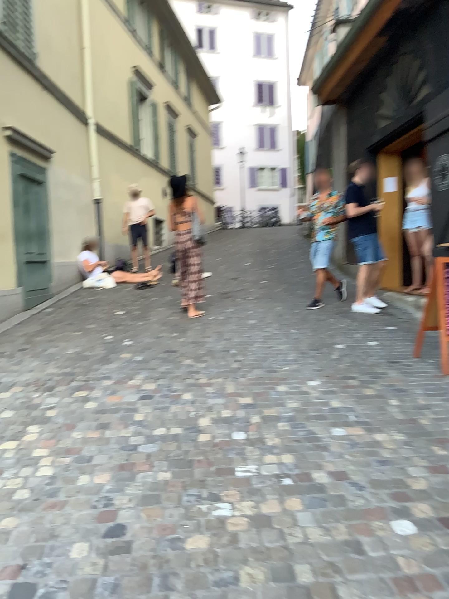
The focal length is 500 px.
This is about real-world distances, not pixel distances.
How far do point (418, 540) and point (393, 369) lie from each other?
2.12 meters

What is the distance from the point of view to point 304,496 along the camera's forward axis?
7.61 ft

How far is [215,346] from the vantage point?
187 inches

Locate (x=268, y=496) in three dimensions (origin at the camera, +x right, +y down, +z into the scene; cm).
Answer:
(21, 95, 233)

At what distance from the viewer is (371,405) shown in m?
3.31

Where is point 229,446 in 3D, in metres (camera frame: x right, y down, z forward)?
(0.03, 0.86, 2.79)

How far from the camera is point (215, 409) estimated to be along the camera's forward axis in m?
3.30

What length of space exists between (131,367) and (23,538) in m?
2.12

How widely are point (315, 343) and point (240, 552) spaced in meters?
2.99

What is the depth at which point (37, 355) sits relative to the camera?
4445mm

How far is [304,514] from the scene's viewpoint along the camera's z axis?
7.17ft

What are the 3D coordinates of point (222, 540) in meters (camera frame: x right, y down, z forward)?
(-0.01, 1.01, 2.04)

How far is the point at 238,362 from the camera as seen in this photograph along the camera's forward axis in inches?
168

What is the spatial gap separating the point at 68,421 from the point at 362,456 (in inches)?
69.9

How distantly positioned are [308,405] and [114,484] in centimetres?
144

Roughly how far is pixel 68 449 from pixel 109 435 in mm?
257

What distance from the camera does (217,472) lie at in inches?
99.5

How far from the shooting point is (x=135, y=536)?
2068 mm
